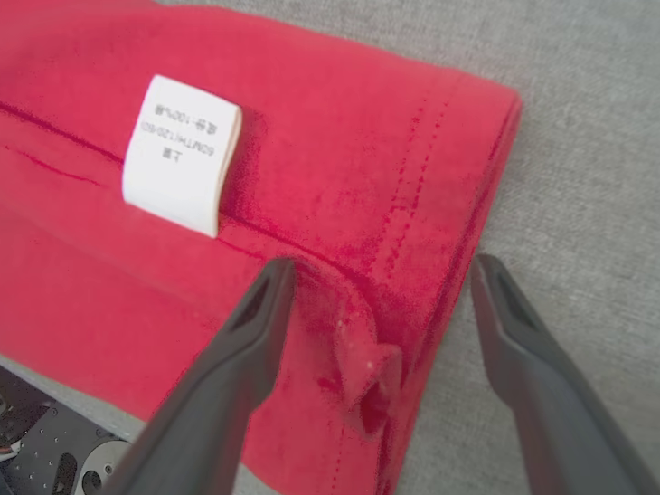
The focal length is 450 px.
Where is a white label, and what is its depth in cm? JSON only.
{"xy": [183, 153], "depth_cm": 10.0}
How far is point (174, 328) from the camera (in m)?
0.123
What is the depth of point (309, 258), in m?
0.109
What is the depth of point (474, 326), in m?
0.109
